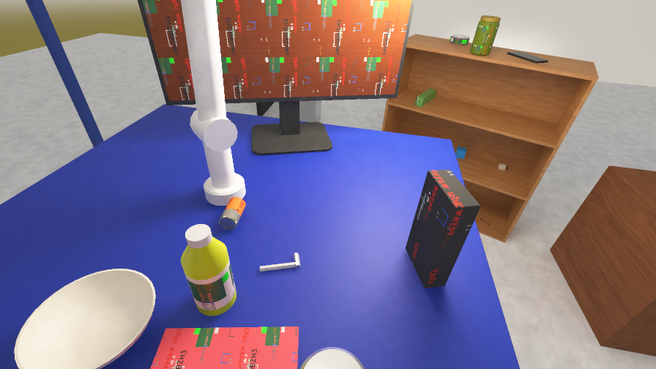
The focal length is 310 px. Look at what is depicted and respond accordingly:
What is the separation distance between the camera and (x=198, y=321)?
1.442ft

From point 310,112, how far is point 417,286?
2.125 metres

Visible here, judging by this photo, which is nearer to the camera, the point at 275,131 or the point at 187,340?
the point at 187,340

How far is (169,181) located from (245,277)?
33.7 centimetres

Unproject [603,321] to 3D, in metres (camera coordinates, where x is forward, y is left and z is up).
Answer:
(1.194, -1.072, -0.531)

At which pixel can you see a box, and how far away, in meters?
[440, 227], 0.438 meters

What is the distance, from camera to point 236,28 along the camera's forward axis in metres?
0.692

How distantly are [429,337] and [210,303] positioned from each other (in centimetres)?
31.2

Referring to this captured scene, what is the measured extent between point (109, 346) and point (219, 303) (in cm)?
14.3

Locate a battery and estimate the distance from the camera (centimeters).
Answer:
[232, 213], 57.8 centimeters

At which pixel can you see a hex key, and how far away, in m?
(282, 266), 0.514 m

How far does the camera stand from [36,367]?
1.178ft

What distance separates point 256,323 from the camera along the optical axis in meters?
0.440

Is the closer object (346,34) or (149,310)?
(149,310)

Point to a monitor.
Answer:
(288, 58)

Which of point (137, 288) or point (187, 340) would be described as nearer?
point (187, 340)

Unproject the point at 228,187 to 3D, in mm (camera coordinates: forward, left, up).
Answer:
(634, 205, -5)

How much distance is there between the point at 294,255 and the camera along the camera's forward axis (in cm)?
53.4

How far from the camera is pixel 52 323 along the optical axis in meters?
0.408

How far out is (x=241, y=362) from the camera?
387mm

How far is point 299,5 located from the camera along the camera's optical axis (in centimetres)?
69.0
